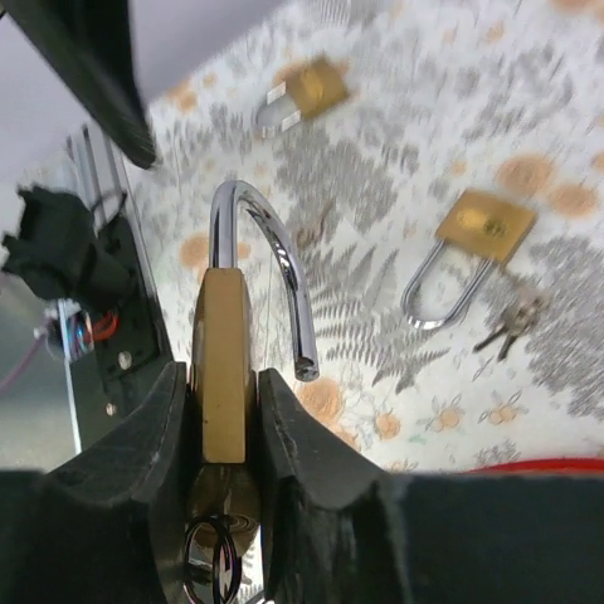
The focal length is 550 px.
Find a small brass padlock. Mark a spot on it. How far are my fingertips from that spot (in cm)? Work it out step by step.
Where the fingertips would meet: at (227, 375), depth: about 14.9 cm
Small brass padlock: at (486, 225), depth: about 40.4 cm
Ahead = object depth - fingertip depth = 40.4 - 14.9 = 25.5 cm
Right of the fingertips: about 19.1 cm
Down from the fingertips: about -8.0 cm
Straight-line distance = sqrt(ahead^2 + right^2 + down^2) = sqrt(25.5^2 + 19.1^2 + (-8.0)^2) = 32.8 cm
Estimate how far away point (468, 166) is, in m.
0.45
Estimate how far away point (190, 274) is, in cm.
55.2
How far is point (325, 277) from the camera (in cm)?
47.2
